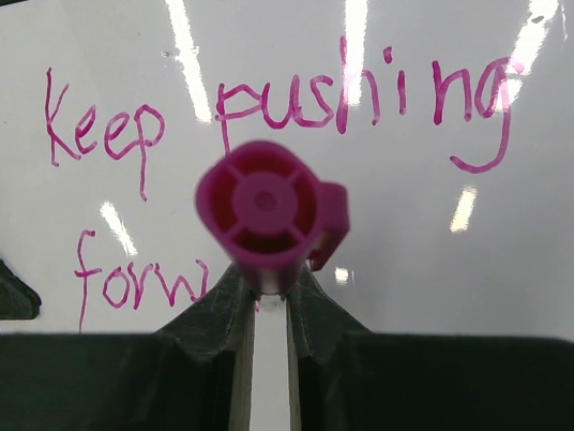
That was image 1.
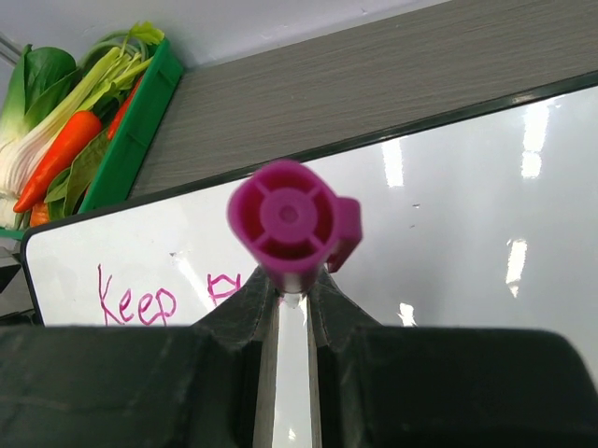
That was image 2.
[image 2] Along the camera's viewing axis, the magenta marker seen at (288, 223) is 2.2 inches out.
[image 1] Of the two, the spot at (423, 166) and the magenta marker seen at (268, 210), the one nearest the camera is the magenta marker seen at (268, 210).
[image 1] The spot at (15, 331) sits 10.1 inches from the camera.
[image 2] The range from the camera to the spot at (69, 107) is 21.4 inches.
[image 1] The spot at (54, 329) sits 9.7 inches from the camera.
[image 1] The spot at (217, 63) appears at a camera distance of 7.1 inches.
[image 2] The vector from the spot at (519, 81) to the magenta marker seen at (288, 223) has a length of 15.5 inches.
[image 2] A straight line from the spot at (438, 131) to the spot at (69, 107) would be 22.8 inches long.
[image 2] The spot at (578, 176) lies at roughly 5.4 inches from the camera.
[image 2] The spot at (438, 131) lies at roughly 6.0 inches from the camera.
